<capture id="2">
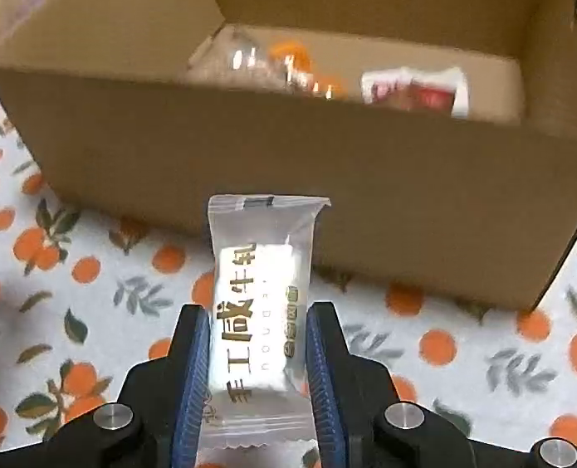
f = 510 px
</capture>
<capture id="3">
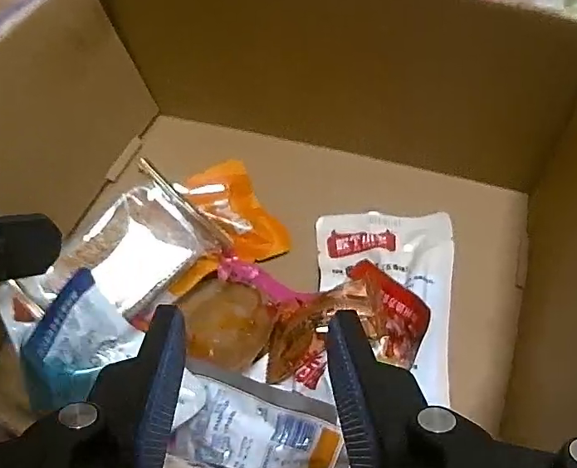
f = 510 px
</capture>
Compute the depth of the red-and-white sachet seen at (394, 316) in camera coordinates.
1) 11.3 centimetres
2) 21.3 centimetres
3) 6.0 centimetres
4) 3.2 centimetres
2

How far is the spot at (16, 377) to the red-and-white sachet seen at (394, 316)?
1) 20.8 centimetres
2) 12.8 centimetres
1

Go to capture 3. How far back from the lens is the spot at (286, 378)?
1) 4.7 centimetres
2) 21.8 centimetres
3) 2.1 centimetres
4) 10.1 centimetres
2

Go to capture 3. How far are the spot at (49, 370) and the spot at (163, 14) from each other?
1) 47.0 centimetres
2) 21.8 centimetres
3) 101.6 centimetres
2

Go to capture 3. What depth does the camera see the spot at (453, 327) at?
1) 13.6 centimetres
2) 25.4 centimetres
2

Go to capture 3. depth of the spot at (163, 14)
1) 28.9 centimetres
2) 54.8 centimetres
1

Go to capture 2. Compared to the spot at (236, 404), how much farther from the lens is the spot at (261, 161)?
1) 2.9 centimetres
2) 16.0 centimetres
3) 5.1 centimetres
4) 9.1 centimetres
4

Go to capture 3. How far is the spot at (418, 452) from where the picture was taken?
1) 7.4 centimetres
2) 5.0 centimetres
1

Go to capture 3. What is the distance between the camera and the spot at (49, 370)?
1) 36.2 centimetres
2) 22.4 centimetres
2

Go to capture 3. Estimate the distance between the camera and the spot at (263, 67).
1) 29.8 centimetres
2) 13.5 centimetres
1

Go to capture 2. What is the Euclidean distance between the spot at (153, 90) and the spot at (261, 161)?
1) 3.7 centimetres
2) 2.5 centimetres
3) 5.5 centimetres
3

